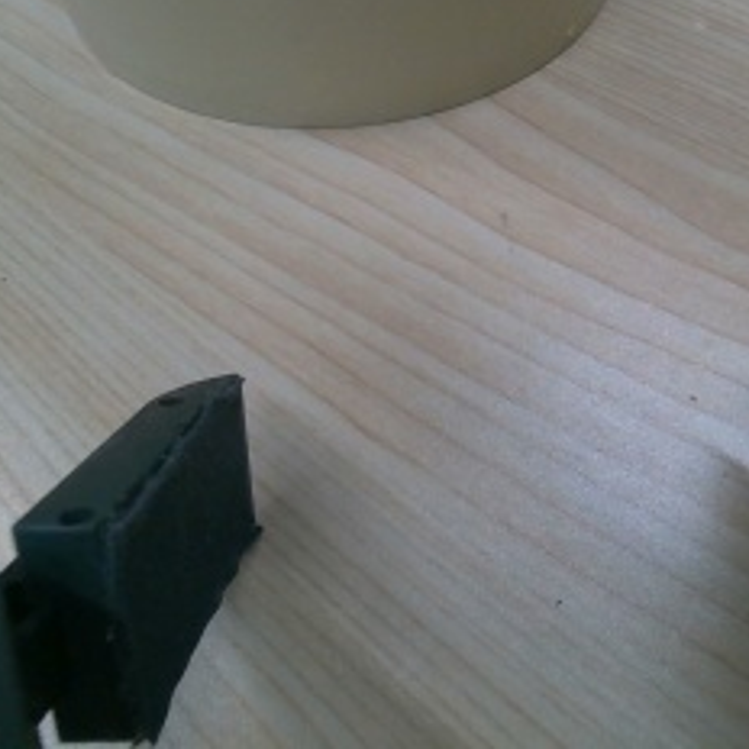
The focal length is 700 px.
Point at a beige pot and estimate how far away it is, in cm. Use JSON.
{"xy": [301, 50], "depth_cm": 12.6}
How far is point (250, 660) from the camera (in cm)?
9.3
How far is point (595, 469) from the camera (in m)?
0.106
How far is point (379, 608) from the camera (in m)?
0.096
